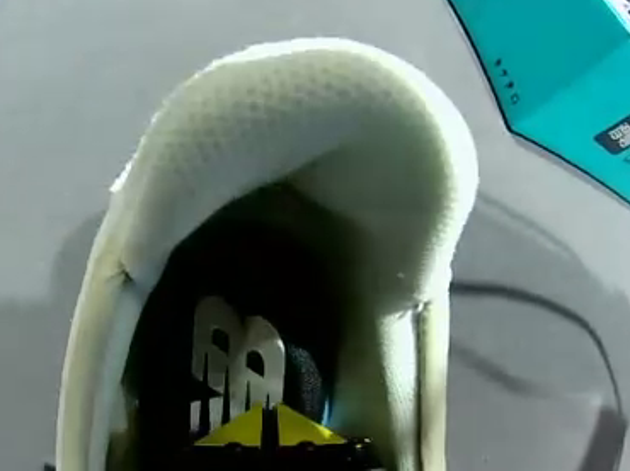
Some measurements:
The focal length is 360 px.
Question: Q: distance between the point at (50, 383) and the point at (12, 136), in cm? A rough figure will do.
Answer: The distance of the point at (50, 383) from the point at (12, 136) is about 12 centimetres.

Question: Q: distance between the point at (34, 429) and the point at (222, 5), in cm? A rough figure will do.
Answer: The distance of the point at (34, 429) from the point at (222, 5) is about 25 centimetres.

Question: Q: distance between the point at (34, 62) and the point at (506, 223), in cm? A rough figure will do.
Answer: The distance of the point at (34, 62) from the point at (506, 223) is about 30 centimetres.

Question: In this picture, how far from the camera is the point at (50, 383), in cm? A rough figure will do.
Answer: Looking through the camera, the point at (50, 383) is about 10 centimetres away.

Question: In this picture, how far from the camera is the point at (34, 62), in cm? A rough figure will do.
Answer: The point at (34, 62) has a depth from the camera of 14 centimetres.

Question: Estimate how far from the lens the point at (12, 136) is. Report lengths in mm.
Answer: The point at (12, 136) sits 127 millimetres from the camera.

